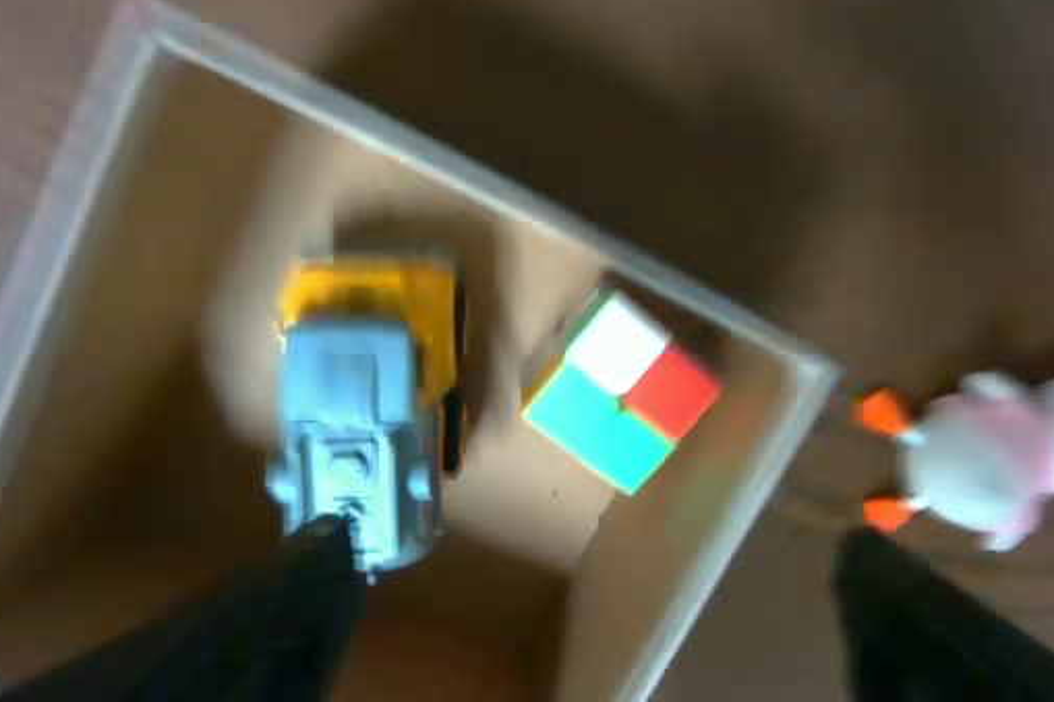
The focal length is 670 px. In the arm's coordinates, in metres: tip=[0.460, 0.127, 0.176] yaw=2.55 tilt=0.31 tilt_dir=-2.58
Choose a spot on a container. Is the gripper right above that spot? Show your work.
Container: pixel (222, 160)
Where the gripper would land: (542, 374)
Gap right in the image ~ -0.101 m
Gap up in the image ~ 0.070 m
Image right, in the arm's axes = (cos(yaw), sin(yaw)) = (cos(2.55), sin(2.55)) = (-0.830, 0.558)
Image up, in the arm's axes = (-sin(yaw), cos(yaw)) = (-0.558, -0.830)
Move = gap right * image right + gap up * image up = -0.101 * (-0.830, 0.558) + 0.070 * (-0.558, -0.830) = (0.045, -0.114) m
New position = tip + move = (0.460, 0.127) + (0.045, -0.114) = (0.505, 0.013) m
Distance to move = sqrt(0.045**2 + (-0.114)**2) = 0.123 m
Lined up (within 0.02 m)? 0.123 >= 0.02, so no
